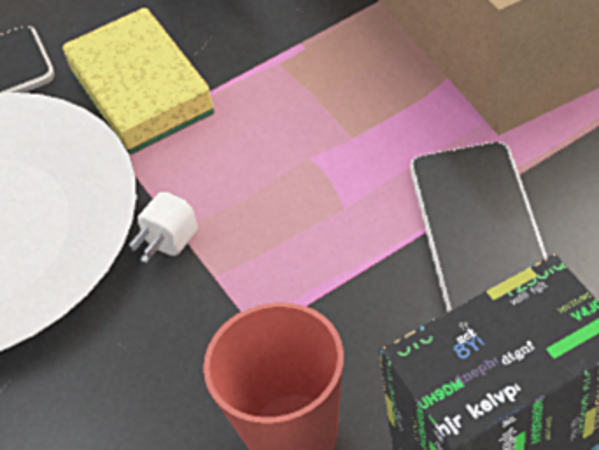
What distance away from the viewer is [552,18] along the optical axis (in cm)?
79.0

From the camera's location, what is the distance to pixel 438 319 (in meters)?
0.556

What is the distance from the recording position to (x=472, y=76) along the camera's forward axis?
0.849 metres

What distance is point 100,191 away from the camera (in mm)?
851

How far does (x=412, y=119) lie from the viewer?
0.873 meters

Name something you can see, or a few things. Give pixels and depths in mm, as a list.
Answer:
- charger [165, 226]: 795 mm
- phone [475, 217]: 798 mm

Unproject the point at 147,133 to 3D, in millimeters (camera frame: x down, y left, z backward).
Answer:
(-67, 111, -879)

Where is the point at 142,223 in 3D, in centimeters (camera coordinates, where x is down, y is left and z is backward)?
(-0.1, 10.5, -80.8)

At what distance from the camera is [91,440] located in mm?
741

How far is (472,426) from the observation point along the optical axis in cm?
52.0

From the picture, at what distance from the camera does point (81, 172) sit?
2.851 ft
